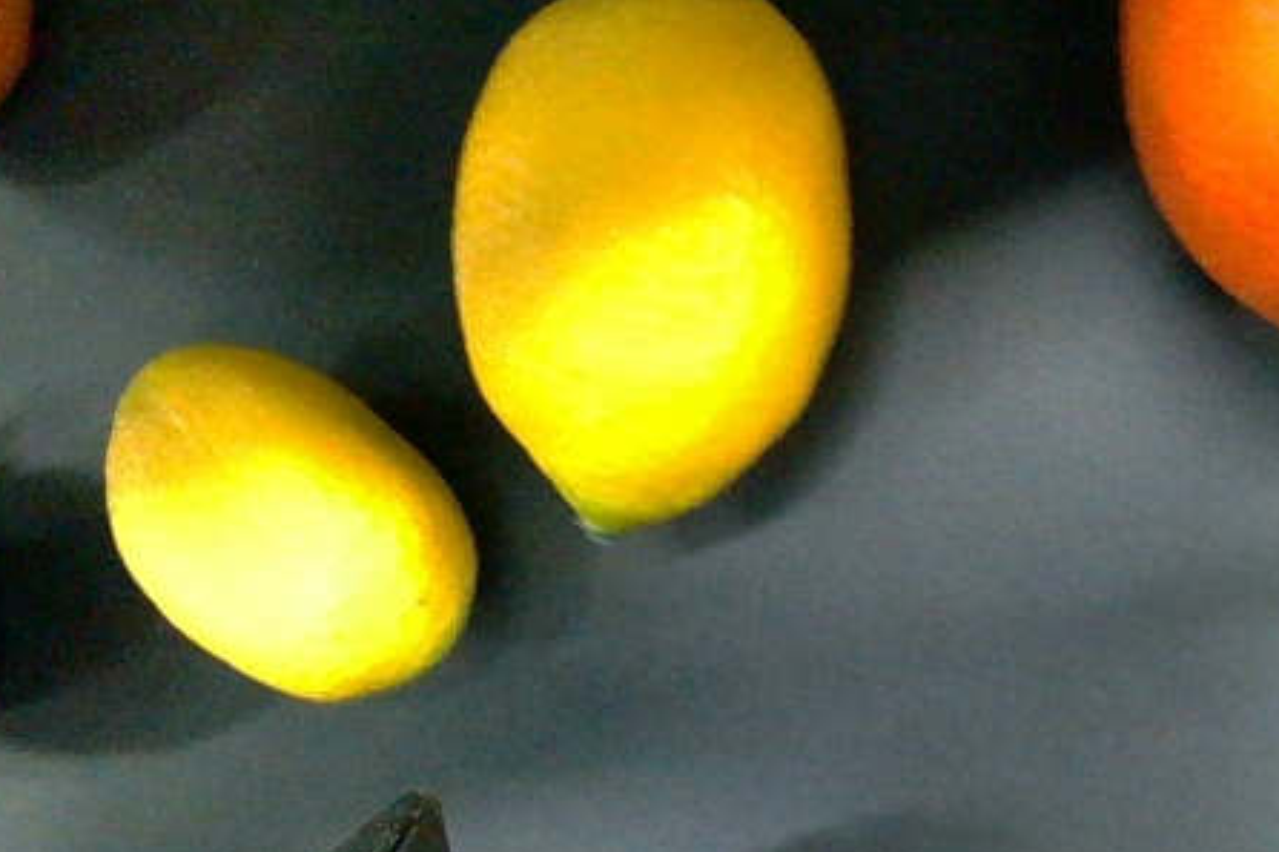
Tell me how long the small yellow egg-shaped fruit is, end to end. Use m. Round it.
0.08 m end to end.
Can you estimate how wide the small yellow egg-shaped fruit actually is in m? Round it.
It's about 0.05 m across.
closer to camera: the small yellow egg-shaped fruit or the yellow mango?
The closer one is the yellow mango.
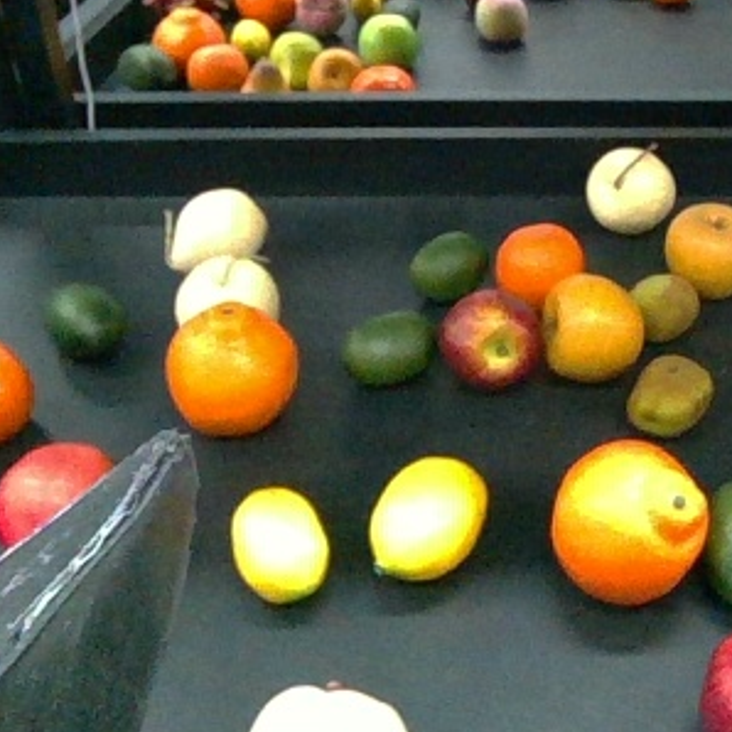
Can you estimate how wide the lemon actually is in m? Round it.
It's about 0.07 m across.
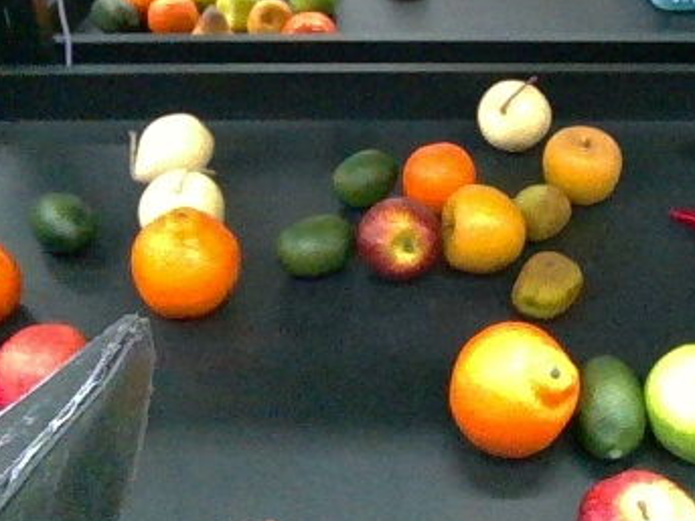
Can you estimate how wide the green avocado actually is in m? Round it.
It's about 0.05 m across.
